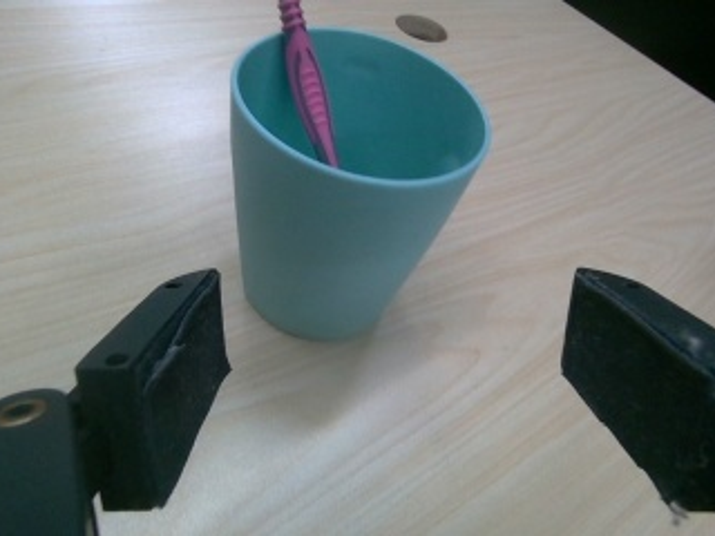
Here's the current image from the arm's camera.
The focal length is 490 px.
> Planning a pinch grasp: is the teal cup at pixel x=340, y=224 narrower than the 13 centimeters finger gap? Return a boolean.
True
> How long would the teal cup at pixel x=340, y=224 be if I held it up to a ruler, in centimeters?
12.0
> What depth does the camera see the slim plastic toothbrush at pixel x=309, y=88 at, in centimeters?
17.5
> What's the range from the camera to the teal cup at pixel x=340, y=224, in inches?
5.8
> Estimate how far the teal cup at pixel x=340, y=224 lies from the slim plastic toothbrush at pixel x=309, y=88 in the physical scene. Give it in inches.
2.4
